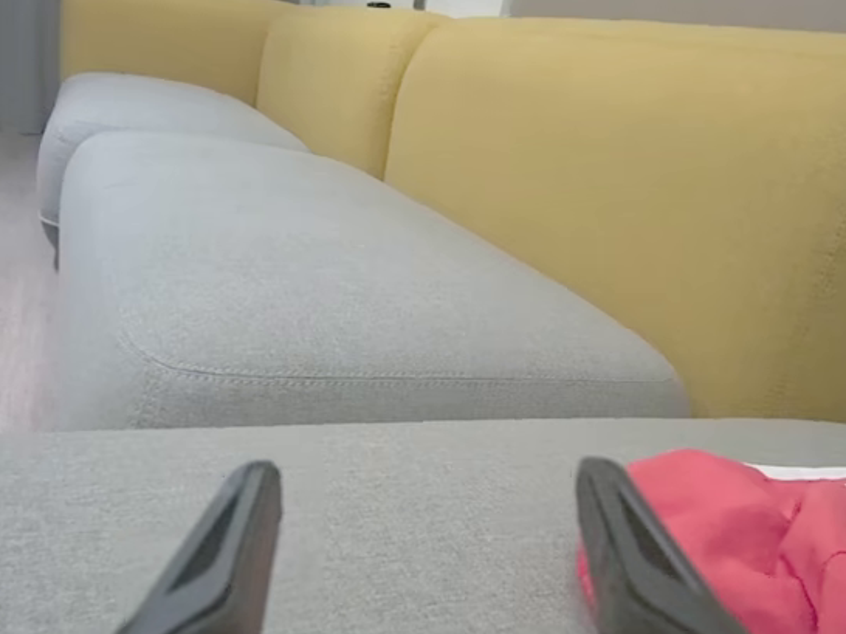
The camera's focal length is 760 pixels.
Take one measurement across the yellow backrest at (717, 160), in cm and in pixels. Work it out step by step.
Actual size ≈ 41.7 cm
Edge pixels: (691, 397), (732, 28)
Size in the image = sqrt((732 - 691)^2 + (397 - 28)^2) = 371 px
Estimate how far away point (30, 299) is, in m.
1.424
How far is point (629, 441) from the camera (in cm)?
45.3
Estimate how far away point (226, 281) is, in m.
0.638
